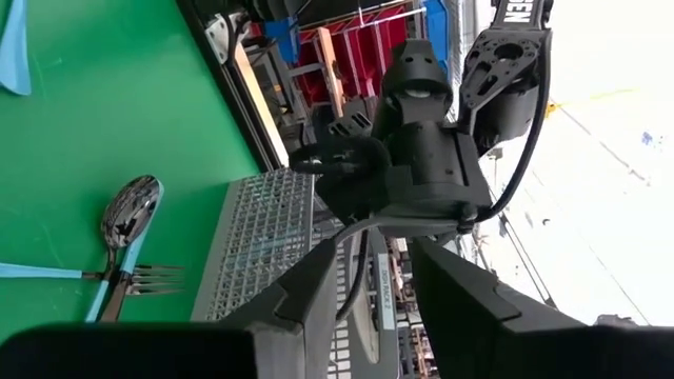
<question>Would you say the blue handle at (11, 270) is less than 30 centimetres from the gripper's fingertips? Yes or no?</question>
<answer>Yes</answer>
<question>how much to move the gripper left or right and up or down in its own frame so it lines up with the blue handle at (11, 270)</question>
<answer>Left: 20.5 centimetres, down: 5.9 centimetres</answer>
